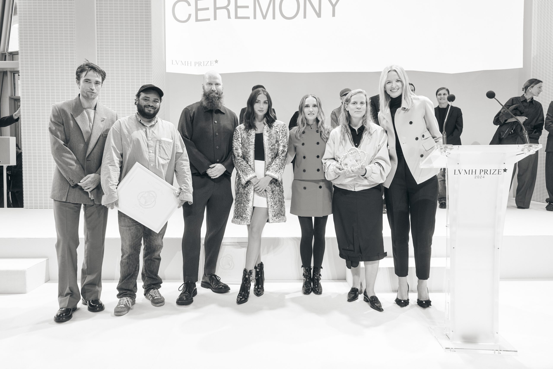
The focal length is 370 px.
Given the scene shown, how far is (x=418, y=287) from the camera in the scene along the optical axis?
282 cm

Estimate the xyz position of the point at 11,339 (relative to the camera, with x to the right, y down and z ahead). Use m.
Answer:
(-1.62, 0.95, 2.26)

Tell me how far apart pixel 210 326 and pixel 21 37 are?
16.1ft

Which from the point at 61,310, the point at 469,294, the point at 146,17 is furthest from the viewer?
the point at 146,17

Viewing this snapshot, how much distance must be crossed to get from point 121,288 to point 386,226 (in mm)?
2737

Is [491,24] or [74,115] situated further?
[491,24]

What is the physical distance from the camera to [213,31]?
17.3ft

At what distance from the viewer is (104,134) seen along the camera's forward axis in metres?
2.65

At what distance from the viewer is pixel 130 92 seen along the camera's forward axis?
5.08m

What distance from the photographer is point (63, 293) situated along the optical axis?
2572 millimetres

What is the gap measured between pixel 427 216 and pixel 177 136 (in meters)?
1.94

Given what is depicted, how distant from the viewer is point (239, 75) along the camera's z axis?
6.20 meters

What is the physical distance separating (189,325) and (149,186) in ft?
3.26

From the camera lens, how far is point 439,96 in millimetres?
5051

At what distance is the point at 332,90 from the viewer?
6238mm

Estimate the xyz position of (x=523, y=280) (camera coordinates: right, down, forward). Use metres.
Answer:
(2.21, 0.86, 3.30)

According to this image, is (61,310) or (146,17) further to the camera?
(146,17)

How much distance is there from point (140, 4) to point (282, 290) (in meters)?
4.25

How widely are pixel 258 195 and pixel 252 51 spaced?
3.18 m

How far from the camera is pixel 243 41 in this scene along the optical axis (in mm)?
5336

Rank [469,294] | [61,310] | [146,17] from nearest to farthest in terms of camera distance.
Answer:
[469,294]
[61,310]
[146,17]

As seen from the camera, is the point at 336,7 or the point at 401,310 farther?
the point at 336,7

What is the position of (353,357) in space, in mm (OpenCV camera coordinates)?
(427, 955, 2039)
